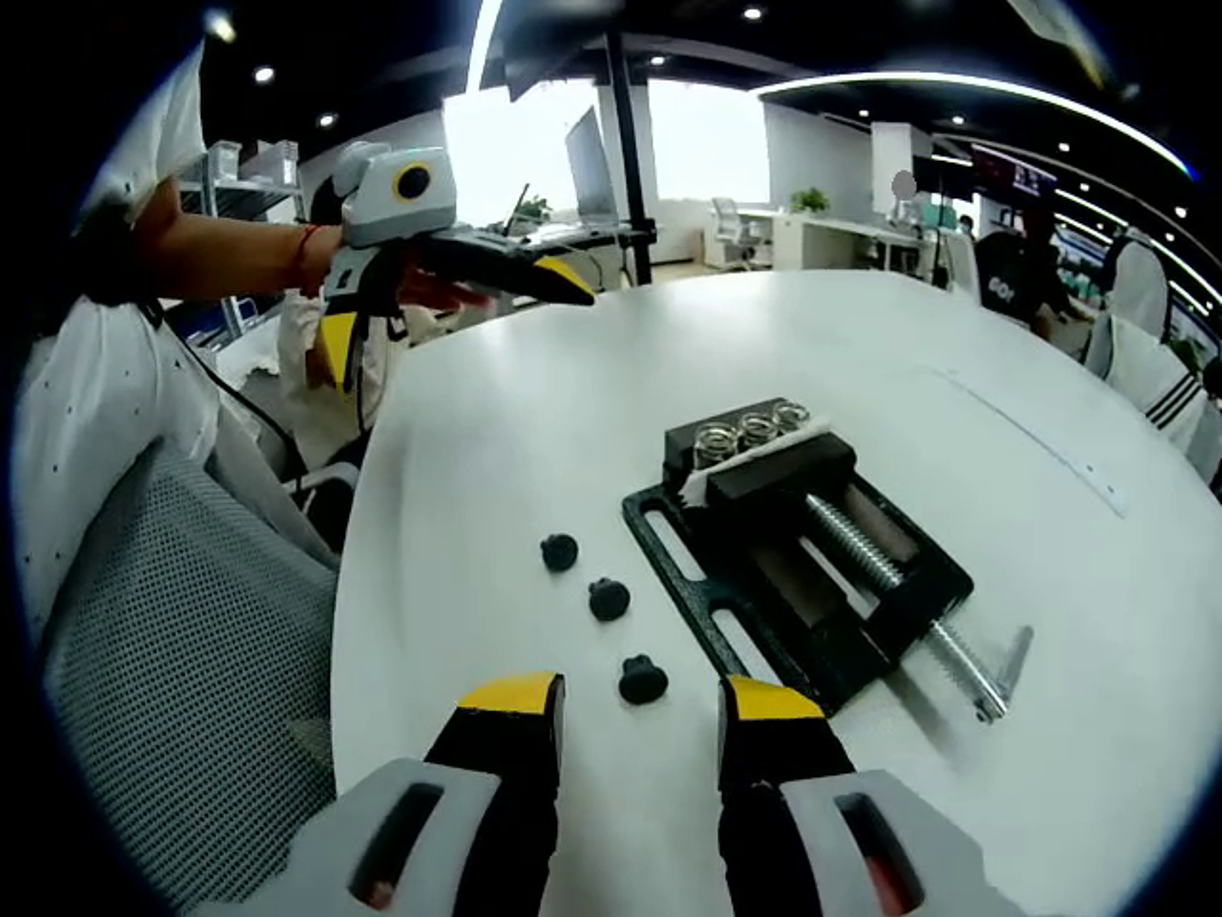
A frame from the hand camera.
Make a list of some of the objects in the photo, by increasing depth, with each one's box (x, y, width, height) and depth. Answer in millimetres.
- black knob: [619, 655, 49, 50], 140 mm
- black knob: [588, 577, 42, 46], 172 mm
- black knob: [397, 166, 35, 35], 174 mm
- metal spring: [693, 422, 46, 48], 187 mm
- metal spring: [739, 413, 40, 36], 193 mm
- metal spring: [771, 401, 39, 33], 194 mm
- black knob: [540, 533, 39, 38], 196 mm
- computer monitor: [565, 107, 54, 117], 634 mm
- green potted plant: [516, 197, 36, 28], 2491 mm
- white desk: [739, 206, 183, 63], 2999 mm
- green potted plant: [790, 187, 39, 27], 3061 mm
- white office chair: [712, 197, 54, 74], 3560 mm

